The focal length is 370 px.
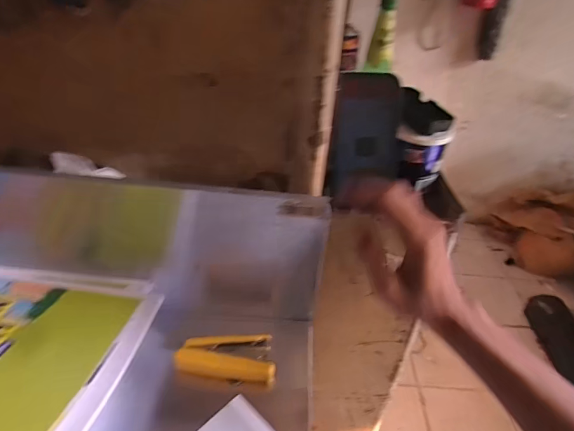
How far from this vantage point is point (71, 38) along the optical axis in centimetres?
31.7

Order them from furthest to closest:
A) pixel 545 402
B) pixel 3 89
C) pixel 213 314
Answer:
pixel 213 314
pixel 3 89
pixel 545 402

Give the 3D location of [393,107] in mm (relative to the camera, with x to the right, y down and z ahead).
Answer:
(132, -133, 445)

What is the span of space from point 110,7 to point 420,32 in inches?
66.42

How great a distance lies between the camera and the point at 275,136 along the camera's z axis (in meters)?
0.351

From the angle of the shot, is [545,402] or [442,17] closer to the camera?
[545,402]

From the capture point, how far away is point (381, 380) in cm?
62.3

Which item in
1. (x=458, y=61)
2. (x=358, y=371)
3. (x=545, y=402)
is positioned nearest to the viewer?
(x=545, y=402)

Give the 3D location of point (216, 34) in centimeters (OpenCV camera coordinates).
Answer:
(-5.8, -14.9, 30.7)

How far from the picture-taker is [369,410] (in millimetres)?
685

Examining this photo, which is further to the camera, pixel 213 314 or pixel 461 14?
pixel 461 14

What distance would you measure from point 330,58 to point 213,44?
101 millimetres

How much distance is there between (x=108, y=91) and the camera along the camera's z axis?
34.3cm

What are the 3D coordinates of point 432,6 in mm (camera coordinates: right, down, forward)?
(632, -904, 1554)

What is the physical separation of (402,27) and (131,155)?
1665mm

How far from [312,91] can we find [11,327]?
0.352 m

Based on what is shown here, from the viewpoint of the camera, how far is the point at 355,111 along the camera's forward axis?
445 mm

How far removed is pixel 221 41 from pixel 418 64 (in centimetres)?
172.2

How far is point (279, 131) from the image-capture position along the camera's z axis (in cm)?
34.9

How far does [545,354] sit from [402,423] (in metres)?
0.634

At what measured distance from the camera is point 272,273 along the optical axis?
18.73 inches

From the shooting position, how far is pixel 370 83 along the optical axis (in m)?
0.441

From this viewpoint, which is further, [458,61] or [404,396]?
[458,61]
